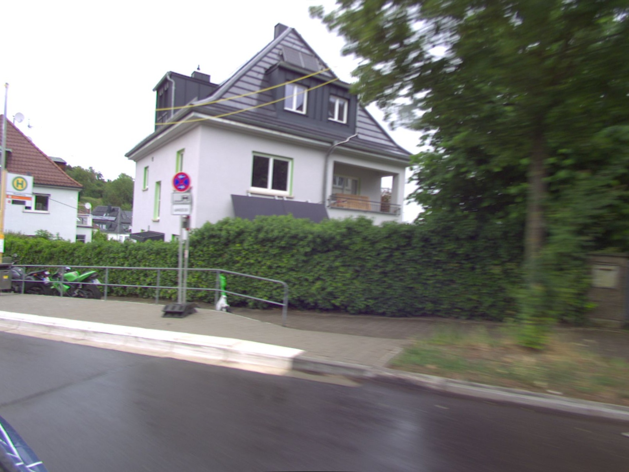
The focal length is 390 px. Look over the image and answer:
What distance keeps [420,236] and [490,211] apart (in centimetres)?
170

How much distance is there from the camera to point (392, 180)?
17.5 meters

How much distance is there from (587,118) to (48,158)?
35.2 metres

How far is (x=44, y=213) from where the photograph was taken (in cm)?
2913

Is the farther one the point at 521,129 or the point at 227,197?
the point at 227,197

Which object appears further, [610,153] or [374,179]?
[374,179]

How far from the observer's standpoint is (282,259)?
34.6 ft

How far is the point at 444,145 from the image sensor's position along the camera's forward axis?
9.37 meters

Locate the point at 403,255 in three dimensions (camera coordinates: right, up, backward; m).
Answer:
(2.16, -0.45, -9.55)

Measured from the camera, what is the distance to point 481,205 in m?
9.64

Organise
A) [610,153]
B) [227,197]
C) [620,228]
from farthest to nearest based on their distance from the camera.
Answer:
[227,197]
[620,228]
[610,153]

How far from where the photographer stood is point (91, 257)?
1401 cm

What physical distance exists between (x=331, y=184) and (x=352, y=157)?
4.79 feet

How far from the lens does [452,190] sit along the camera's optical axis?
9290 millimetres

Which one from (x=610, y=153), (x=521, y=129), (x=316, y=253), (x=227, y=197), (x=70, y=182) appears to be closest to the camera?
(x=521, y=129)

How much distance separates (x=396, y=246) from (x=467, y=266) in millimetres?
1681

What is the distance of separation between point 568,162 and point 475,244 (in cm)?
237

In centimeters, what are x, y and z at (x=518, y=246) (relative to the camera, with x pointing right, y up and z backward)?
(429, -22, -824)

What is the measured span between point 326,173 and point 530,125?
10277 millimetres

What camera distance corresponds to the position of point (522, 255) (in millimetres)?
8261

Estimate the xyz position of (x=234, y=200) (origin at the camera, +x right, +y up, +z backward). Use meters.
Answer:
(-2.60, 1.13, -12.68)

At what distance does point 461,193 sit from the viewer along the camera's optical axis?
9211mm
